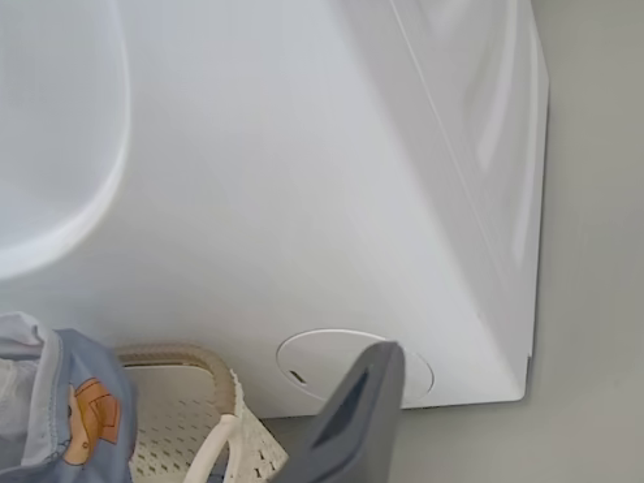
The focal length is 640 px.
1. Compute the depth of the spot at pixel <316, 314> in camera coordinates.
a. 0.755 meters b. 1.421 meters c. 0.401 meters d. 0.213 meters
c
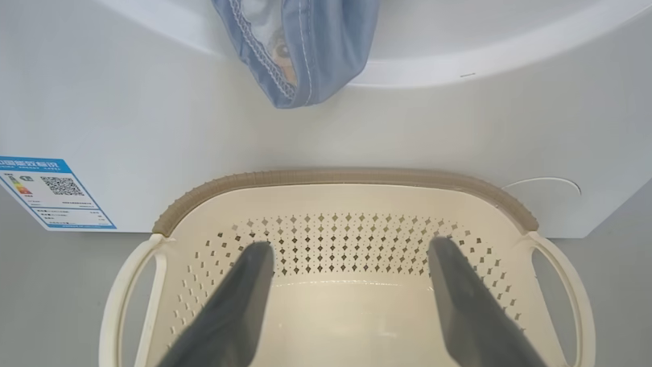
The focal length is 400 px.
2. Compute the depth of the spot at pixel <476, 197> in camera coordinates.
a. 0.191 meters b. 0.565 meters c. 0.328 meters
c
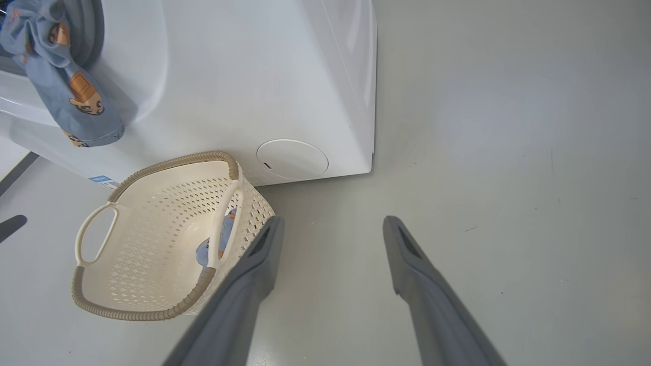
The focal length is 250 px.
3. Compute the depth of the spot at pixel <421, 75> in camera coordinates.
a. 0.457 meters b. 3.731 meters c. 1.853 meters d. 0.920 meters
a
